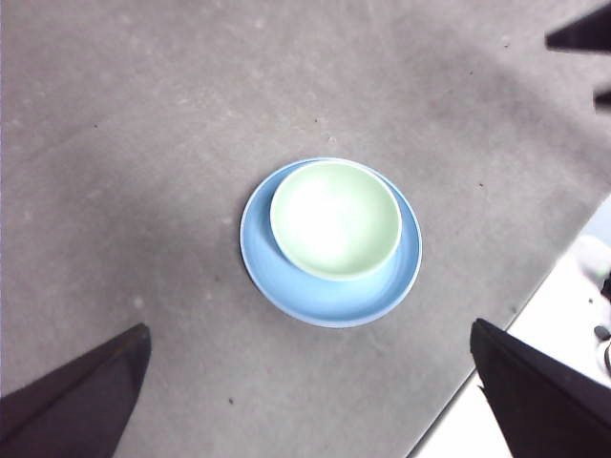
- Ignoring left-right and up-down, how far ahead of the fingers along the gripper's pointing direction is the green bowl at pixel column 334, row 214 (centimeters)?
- 37.0 cm
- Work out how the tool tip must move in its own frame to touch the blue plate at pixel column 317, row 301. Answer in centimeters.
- Right by 0.4 cm / down by 16.2 cm / forward by 30.0 cm
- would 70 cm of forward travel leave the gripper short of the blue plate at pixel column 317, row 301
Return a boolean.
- False
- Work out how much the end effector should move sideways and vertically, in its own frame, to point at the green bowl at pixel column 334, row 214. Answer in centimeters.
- Right by 2.4 cm / down by 8.8 cm
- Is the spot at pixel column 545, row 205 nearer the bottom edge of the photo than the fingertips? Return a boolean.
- False
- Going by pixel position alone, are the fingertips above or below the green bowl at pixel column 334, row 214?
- Below
